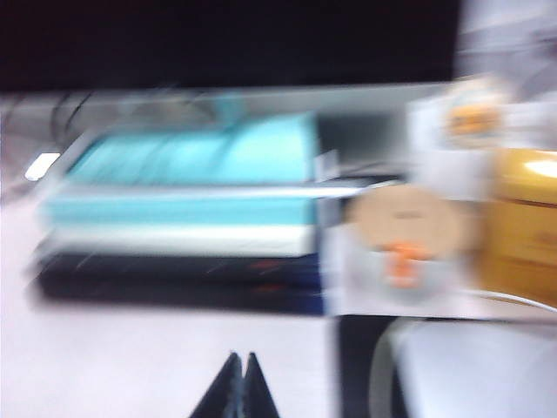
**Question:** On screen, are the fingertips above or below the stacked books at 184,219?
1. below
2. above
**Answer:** 1.

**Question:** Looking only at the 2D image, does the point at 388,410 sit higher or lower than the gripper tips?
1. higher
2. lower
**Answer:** 2.

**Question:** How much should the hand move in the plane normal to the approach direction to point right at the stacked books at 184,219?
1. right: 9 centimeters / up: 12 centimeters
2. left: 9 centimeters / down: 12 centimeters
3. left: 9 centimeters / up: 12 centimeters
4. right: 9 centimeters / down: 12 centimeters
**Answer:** 2.

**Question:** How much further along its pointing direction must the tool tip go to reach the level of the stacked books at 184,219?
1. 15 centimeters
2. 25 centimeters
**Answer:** 2.

